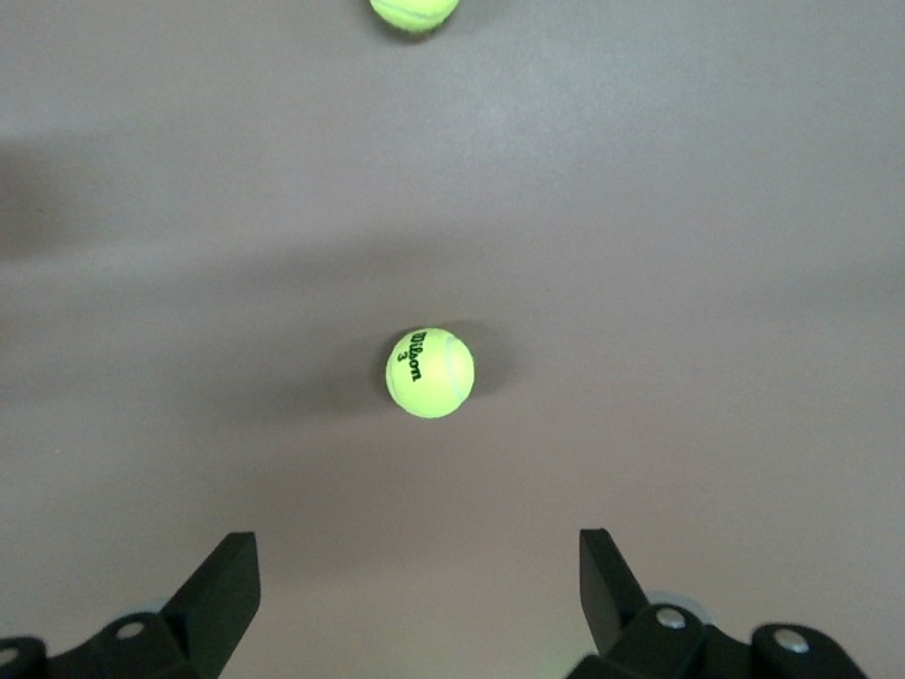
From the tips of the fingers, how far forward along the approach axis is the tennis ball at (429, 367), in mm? approx. 241 millimeters
